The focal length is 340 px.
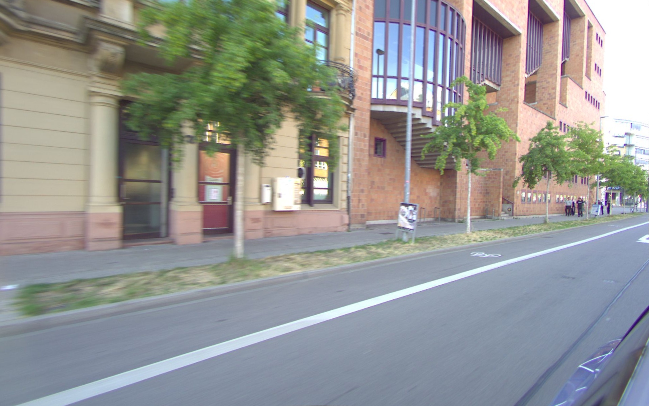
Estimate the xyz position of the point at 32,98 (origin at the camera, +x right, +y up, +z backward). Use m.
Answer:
(-5.93, 1.99, -6.93)

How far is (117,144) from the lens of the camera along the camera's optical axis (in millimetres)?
8305

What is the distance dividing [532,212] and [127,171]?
27736 millimetres

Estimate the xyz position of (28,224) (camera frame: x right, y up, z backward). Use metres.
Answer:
(-5.98, -0.50, -6.87)

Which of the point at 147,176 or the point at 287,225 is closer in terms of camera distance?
the point at 147,176

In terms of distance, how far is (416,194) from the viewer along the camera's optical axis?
17885 millimetres

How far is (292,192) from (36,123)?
6457 mm

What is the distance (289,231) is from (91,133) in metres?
5.94

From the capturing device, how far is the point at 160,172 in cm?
899

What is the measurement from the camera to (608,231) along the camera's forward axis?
54.3 ft

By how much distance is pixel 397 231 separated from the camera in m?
12.7

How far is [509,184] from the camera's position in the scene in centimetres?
2449

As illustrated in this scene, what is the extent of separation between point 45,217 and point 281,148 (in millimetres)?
6182

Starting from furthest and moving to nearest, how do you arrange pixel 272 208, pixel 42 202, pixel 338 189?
pixel 338 189 → pixel 272 208 → pixel 42 202

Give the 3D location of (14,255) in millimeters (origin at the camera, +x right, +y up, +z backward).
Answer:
(-5998, -1072, -6591)

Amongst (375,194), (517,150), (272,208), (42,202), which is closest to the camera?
(42,202)

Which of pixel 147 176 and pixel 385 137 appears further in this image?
pixel 385 137

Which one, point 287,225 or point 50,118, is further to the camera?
point 287,225

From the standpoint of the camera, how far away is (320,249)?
874 cm

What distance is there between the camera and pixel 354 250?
886cm

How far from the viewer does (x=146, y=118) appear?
604 centimetres

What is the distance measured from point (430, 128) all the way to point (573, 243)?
268 inches

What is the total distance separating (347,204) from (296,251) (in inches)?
203
